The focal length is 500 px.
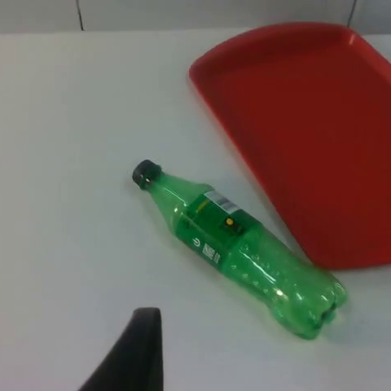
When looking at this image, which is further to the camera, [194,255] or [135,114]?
[135,114]

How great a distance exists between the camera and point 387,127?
0.616 meters

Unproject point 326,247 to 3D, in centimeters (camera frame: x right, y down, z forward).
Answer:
(13.0, 5.2, 50.5)

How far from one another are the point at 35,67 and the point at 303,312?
1.566ft

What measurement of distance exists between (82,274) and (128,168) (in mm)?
142

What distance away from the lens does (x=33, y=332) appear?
43.6 cm

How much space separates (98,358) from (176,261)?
0.117m

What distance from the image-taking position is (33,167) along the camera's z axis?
1.830ft

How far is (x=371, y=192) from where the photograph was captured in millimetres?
551

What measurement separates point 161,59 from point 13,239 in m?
0.331

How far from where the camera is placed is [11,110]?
0.616 meters

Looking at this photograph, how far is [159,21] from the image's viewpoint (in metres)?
0.721

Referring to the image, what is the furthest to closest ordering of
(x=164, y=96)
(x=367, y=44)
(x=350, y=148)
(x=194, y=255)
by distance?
(x=367, y=44)
(x=164, y=96)
(x=350, y=148)
(x=194, y=255)

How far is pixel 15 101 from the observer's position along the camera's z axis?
2.054ft

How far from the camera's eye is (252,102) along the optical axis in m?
0.638

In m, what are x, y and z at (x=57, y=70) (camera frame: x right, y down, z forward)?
(-0.185, -0.167, 0.668)

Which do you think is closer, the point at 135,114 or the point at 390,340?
the point at 390,340
